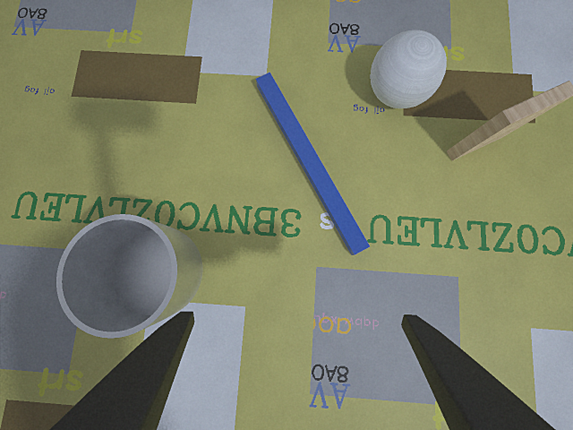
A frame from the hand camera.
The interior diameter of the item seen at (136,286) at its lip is 8 centimeters.
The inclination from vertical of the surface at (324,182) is 90°.
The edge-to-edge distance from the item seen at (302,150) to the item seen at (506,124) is 12 centimeters.
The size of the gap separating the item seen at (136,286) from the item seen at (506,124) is 27 centimeters.
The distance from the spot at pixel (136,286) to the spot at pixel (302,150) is 20 centimeters.
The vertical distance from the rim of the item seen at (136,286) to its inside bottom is 6 centimeters.
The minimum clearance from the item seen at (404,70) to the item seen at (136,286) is 23 centimeters.
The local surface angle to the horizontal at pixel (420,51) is 9°.
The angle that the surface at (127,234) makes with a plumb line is 2°.
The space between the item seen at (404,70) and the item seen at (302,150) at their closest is 8 centimeters.
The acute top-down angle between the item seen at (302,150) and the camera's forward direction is 23°.
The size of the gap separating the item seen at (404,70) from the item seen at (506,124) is 5 centimeters.
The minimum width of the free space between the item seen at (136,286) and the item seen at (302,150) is 13 centimeters.
